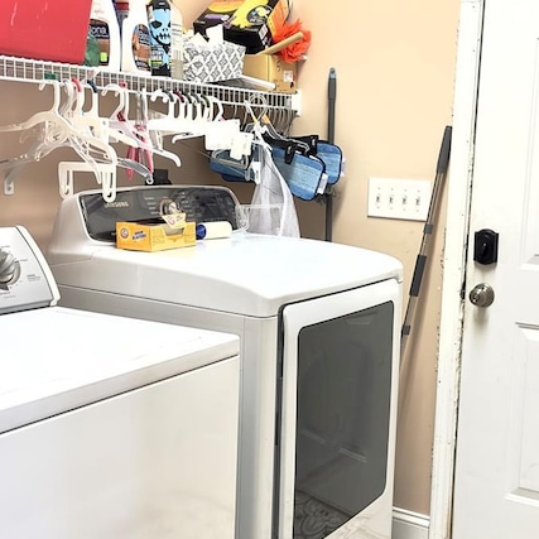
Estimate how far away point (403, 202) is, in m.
2.711
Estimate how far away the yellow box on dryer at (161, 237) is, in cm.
214.8
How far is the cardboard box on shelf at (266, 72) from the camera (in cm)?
278.9
